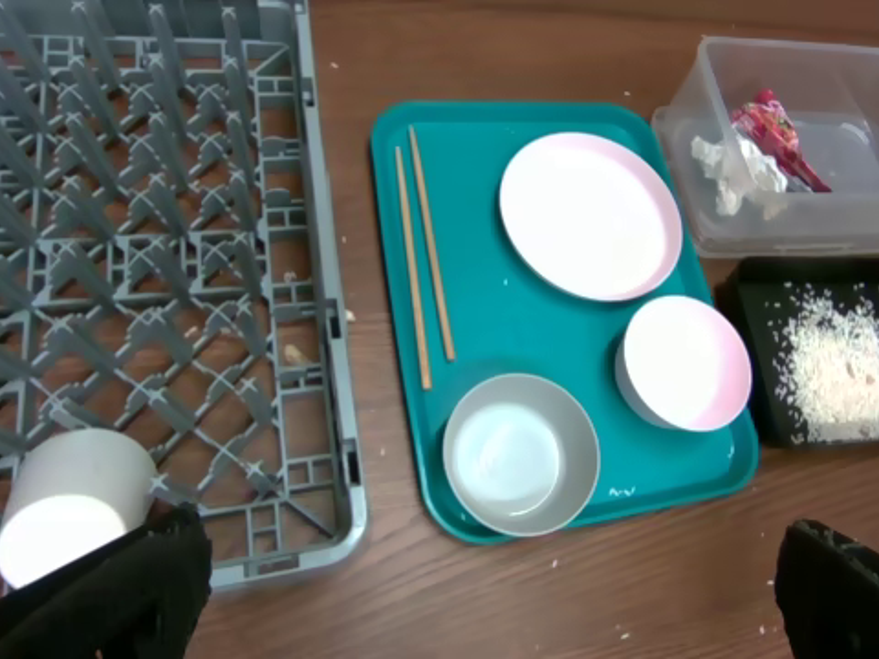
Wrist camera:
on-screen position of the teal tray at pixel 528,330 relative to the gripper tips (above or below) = above
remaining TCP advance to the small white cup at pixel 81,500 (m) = 0.165
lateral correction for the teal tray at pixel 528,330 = right
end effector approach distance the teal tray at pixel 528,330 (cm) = 40.6
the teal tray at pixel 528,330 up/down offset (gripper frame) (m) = down by 0.161
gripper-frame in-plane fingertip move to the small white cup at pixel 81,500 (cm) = left by 21.5, then down by 14.2
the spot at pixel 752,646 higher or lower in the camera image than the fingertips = lower
